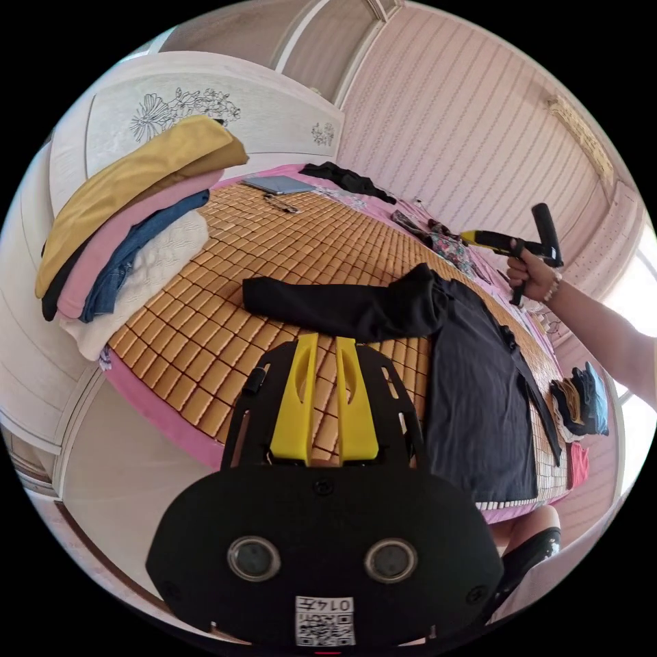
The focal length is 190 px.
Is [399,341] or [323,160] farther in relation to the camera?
[323,160]

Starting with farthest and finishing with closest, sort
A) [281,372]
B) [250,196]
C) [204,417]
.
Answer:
[250,196] > [204,417] > [281,372]

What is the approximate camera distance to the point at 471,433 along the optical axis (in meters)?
0.270

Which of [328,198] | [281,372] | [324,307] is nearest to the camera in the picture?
[281,372]

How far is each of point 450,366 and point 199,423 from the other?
431 millimetres

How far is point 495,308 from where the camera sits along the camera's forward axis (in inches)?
27.56

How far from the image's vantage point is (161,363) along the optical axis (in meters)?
0.197

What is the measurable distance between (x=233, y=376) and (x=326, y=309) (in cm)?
17.8

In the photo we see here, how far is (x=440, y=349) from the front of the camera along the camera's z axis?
0.363 m

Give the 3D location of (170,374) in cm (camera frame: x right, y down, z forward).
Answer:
(-21.0, 5.2, 19.4)

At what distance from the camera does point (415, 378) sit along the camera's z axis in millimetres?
311

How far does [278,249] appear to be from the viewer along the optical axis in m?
0.401

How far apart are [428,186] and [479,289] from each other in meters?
1.315

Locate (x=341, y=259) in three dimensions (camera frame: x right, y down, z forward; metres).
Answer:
(0.023, -0.182, 0.453)

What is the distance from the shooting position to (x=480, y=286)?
78.0 centimetres

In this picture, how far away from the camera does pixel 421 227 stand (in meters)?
1.003

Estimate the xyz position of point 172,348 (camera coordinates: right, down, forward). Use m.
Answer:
(-0.222, 0.019, 0.212)

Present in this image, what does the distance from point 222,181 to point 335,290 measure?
0.715 meters

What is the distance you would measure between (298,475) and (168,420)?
0.798 ft

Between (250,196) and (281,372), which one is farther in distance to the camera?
(250,196)

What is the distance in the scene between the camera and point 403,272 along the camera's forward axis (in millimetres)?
518

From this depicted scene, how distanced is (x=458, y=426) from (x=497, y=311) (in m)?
0.723
